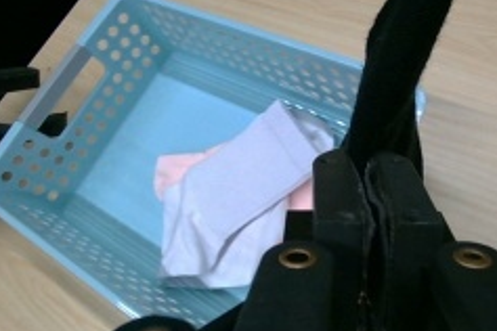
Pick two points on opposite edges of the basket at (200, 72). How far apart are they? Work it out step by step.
Actual size: about 20.9 cm
Edges: (83, 280), (240, 25)
Apparent size = sqrt((240 - 83)^2 + (280 - 25)^2) = 299 px
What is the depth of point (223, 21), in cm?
35.0
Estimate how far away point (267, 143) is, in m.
0.36
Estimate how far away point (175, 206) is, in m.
0.37
